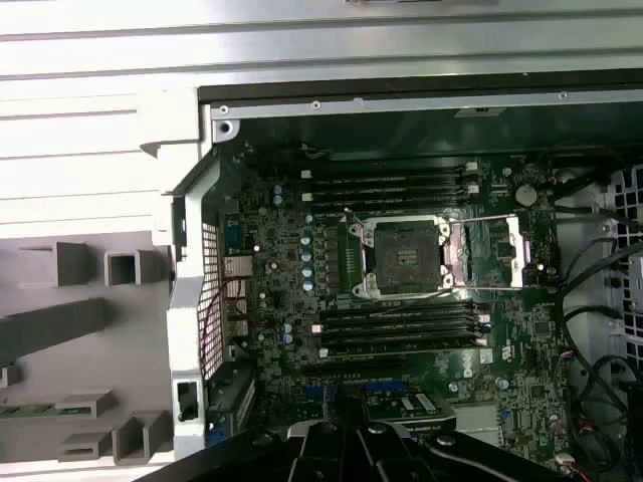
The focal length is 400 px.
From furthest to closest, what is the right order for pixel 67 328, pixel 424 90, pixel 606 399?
pixel 606 399 > pixel 67 328 > pixel 424 90

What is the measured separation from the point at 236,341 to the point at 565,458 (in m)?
0.32

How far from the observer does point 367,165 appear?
14.43 inches

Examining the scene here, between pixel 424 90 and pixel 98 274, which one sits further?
pixel 98 274

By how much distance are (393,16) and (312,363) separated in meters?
0.34

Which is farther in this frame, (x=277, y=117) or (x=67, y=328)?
(x=67, y=328)

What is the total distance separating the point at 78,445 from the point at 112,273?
0.510 ft

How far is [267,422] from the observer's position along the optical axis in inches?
12.62

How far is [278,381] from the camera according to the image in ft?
1.18

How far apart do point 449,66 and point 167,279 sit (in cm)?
34.2

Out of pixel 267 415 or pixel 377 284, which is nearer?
pixel 267 415

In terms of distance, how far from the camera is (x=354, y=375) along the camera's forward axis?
0.36 metres

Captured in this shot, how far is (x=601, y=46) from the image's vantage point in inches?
15.22

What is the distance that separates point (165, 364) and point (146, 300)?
62 millimetres

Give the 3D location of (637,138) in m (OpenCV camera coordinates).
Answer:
(0.269, -0.092, 0.334)

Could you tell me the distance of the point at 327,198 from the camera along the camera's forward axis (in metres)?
0.36

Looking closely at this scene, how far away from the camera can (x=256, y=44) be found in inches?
15.18

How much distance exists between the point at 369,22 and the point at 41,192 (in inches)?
14.10

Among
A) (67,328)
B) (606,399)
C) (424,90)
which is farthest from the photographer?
(606,399)

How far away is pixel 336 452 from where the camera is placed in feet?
0.32

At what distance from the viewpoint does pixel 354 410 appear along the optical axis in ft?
0.43

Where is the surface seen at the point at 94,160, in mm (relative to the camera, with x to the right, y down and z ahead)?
(-217, -83, 381)

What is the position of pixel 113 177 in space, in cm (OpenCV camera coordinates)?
(-19.9, -6.7, 38.1)
